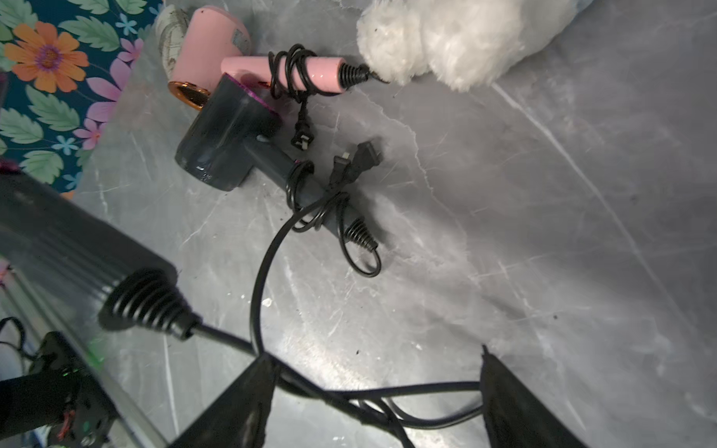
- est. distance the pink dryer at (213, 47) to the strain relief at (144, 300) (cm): 33.3
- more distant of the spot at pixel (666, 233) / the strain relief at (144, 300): spot at pixel (666, 233)
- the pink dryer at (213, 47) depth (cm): 33.3
